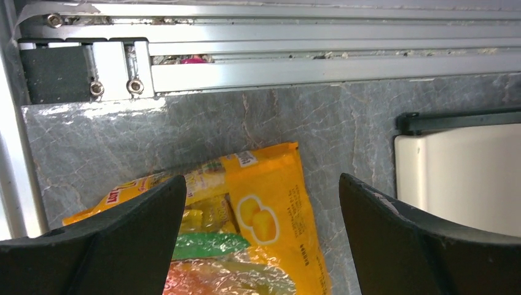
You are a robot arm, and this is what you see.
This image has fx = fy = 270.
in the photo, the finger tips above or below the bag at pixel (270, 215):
above
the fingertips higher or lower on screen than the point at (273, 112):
lower
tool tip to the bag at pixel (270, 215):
34 mm
